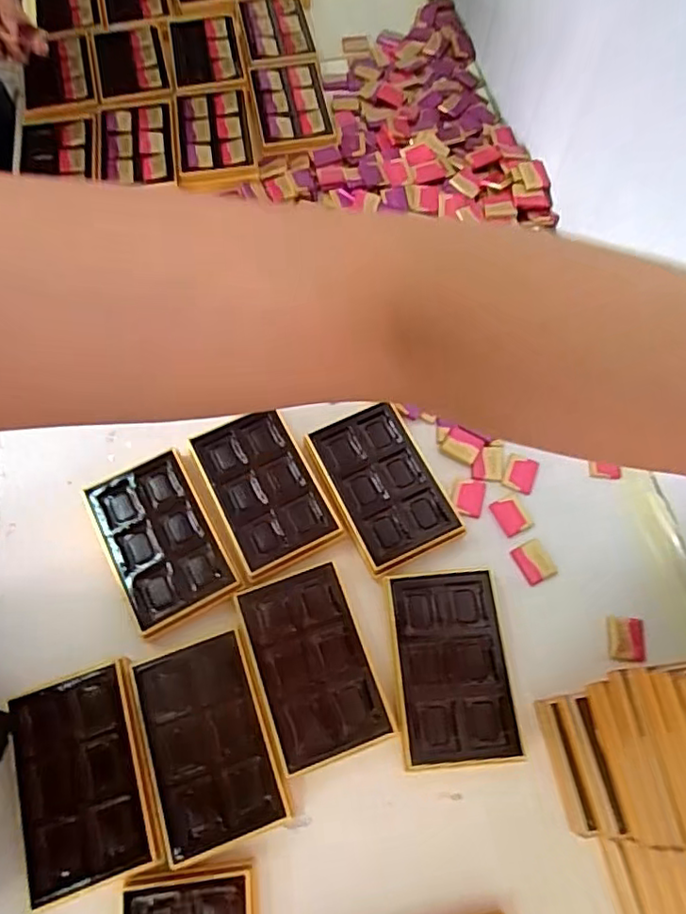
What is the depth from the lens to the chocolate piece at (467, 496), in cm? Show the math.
Edge pixels: (470, 479), (470, 518)
Physical span across the view ≈ 4.1 cm
Apparent span = 518 - 479 = 39 px
Focal length ≈ 590 px
Depth = focal length · physical span / apparent span = 590 · 4.1 / 39 = 62.0 cm
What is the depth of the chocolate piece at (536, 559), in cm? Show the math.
Edge pixels: (522, 543), (546, 581)
Physical span across the view ≈ 4.5 cm
Apparent span = √((546 - 522)² + (581 - 543)²) = 45 px
Depth = focal length · physical span / apparent span = 590 · 4.5 / 45 = 59.0 cm
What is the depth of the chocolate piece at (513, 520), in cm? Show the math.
Edge pixels: (499, 499), (519, 534)
Physical span across the view ≈ 4.1 cm
Apparent span = √((519 - 499)² + (534 - 499)²) = 40 px
Depth = focal length · physical span / apparent span = 590 · 4.1 / 40 = 60.5 cm
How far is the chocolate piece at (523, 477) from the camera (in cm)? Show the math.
Edge pixels: (529, 458), (519, 493)
Physical span across the view ≈ 3.9 cm
Apparent span = √((529 - 519)² + (493 - 458)²) = 36 px
Depth = focal length · physical span / apparent span = 590 · 3.9 / 36 = 63.9 cm
